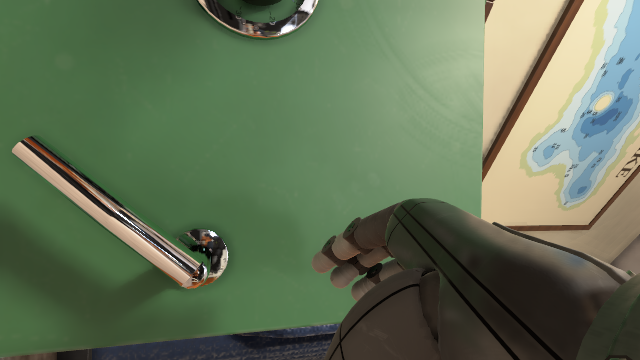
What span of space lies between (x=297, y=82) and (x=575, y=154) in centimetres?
125.9

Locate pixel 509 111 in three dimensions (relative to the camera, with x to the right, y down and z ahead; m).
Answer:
(0.575, -0.208, 0.946)

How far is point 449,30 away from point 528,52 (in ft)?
2.478

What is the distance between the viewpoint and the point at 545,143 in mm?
1038

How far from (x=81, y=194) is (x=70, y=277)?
0.078 m

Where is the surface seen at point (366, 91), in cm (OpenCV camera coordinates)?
(3.8, -7.2, 25.5)

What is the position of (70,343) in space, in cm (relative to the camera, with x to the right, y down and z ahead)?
(-15.7, 10.3, 19.7)

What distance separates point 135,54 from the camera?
20.9cm

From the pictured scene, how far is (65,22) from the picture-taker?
0.649 ft

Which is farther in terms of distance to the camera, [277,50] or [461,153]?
[461,153]

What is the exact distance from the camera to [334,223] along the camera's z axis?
0.807ft

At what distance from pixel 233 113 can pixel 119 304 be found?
14.8 cm

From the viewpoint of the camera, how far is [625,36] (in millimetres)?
868

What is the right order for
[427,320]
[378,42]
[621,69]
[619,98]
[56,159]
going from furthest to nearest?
[619,98] → [621,69] → [378,42] → [56,159] → [427,320]

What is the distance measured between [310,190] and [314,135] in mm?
43

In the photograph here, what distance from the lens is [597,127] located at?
104.7 centimetres

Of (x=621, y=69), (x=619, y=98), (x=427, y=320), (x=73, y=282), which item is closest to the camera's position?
(x=427, y=320)

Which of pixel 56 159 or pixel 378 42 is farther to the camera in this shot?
pixel 378 42

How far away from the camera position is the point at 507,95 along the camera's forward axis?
0.911 meters

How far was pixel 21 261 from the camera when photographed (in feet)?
0.624

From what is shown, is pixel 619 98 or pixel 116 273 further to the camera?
pixel 619 98

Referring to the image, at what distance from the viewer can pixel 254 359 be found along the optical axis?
0.696 meters

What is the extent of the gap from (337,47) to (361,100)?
0.046 metres
